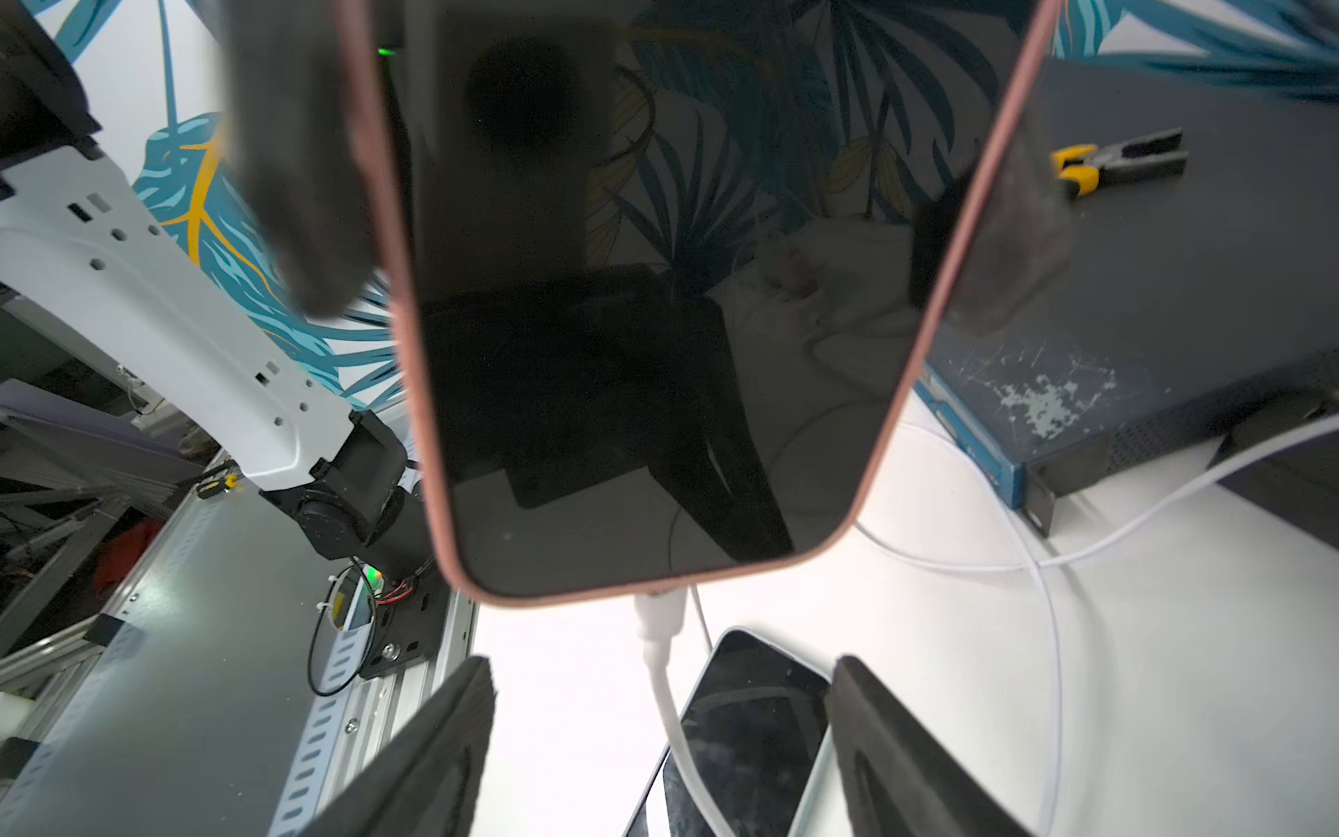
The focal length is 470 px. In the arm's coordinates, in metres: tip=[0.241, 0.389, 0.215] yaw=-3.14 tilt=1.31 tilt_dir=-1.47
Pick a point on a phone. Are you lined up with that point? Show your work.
Phone: at (755, 716)
Spot straight below the gripper: (661, 679)
Gap right in the image ≈ -0.013 m (measured parallel to the ground, though from here the point appears right of the landing spot)
Gap up in the image ≈ 0.047 m (measured parallel to the ground, though from here the point appears below the landing spot)
Image right, in the arm's axes = (cos(yaw), sin(yaw)) = (cos(-3.14), sin(-3.14)) = (-1.000, -0.002)
Image up, in the arm's axes = (-sin(yaw), cos(yaw)) = (0.002, -1.000)
Move = gap right * image right + gap up * image up = -0.013 * (-1.000, -0.002) + 0.047 * (0.002, -1.000) = (0.013, -0.047) m
Goal = tip + move = (0.241, 0.389) + (0.013, -0.047) = (0.254, 0.342) m
Distance to move = sqrt(0.013^2 + (-0.047)^2) = 0.049 m
Lined up (within 0.02 m)? 0.049 >= 0.02, so no
